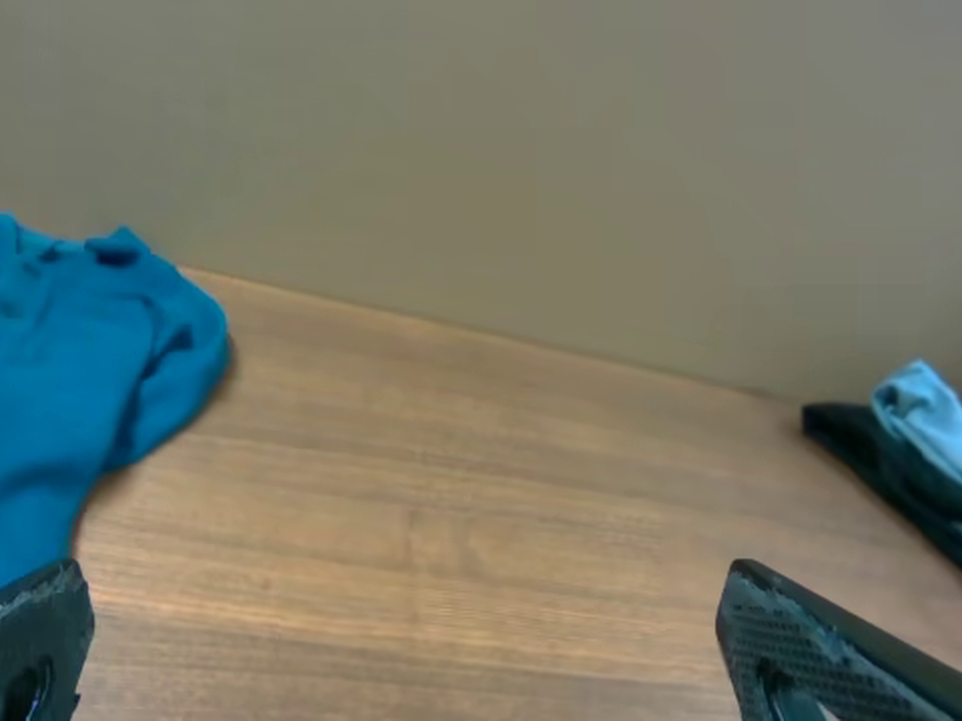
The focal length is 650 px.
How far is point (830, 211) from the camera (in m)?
0.604
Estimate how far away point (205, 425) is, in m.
0.405
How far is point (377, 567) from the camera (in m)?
0.344
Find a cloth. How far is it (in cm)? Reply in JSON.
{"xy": [882, 459], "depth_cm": 58.5}
